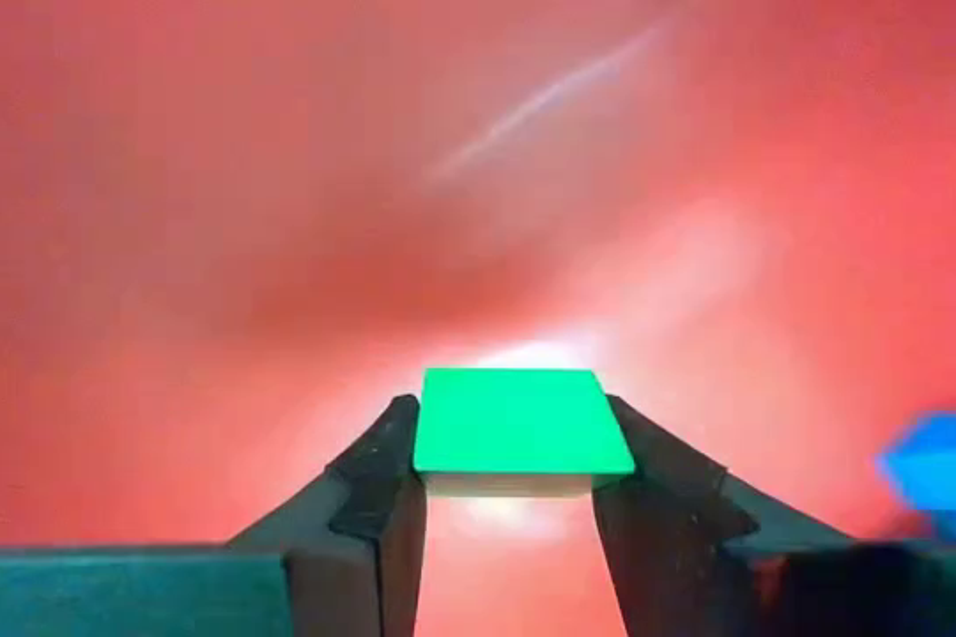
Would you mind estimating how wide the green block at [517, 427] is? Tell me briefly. Around 3.1 centimeters across.
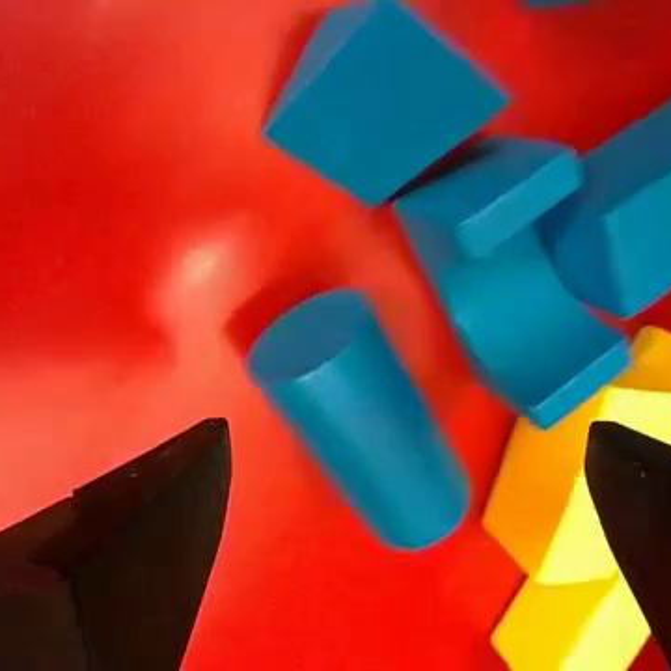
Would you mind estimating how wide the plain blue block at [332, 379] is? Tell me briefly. Around 2.6 centimeters across.
